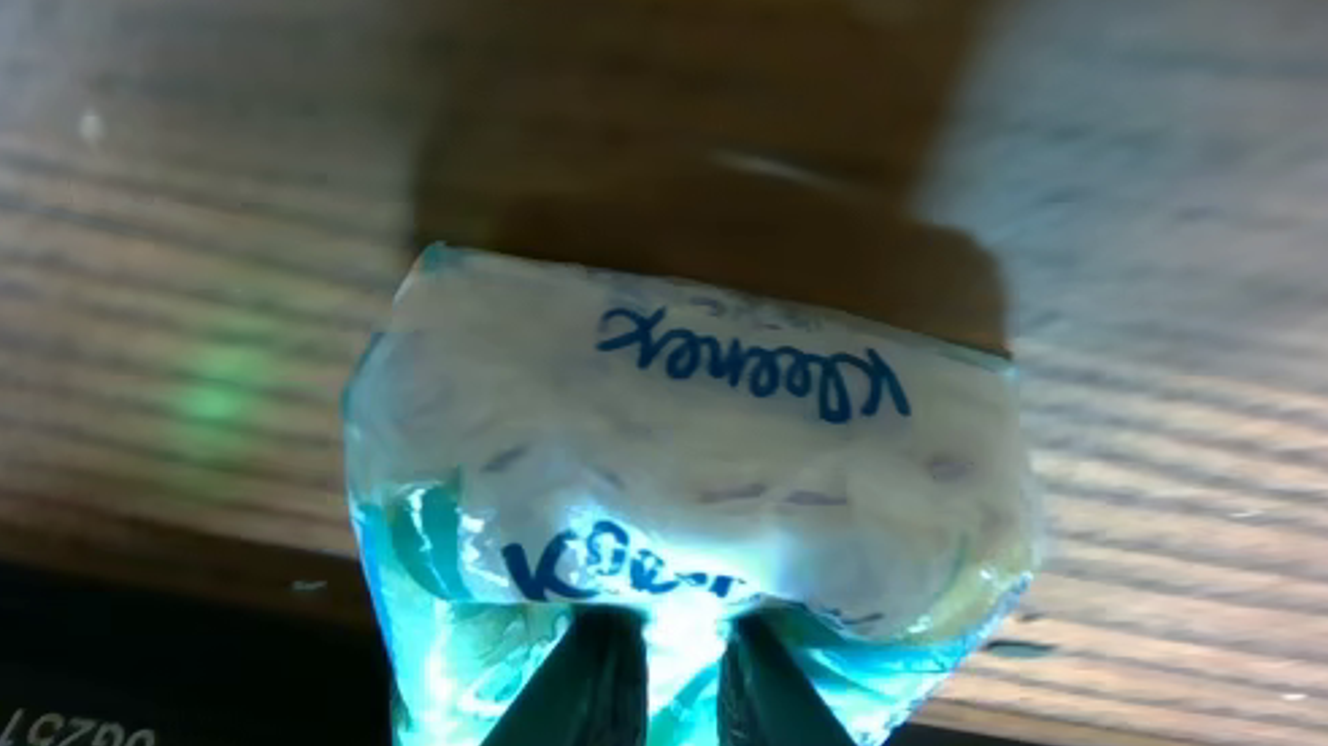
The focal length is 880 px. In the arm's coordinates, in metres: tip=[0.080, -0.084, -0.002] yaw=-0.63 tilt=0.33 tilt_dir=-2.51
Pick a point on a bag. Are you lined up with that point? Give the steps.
Bag: at (677, 450)
Spot straight below the gripper: (667, 656)
Offset right in the image ≈ 0.000 m
Offset up in the image ≈ 0.035 m
Image right, in the arm's axes = (cos(yaw), sin(yaw)) = (cos(-0.63), sin(-0.63)) = (0.808, -0.589)
Image up, in the arm's axes = (-sin(yaw), cos(yaw)) = (0.589, 0.808)
Move = offset right × image right + offset up × image up = 0.000 × (0.808, -0.589) + 0.035 × (0.589, 0.808) = (0.021, 0.028) m
Goal = tip + move = (0.080, -0.084) + (0.021, 0.028) = (0.101, -0.056) m
Distance to move = √(0.021² + 0.028²) = 0.035 m
Lined up (within 0.02 m)? 0.035 ≥ 0.02, so no
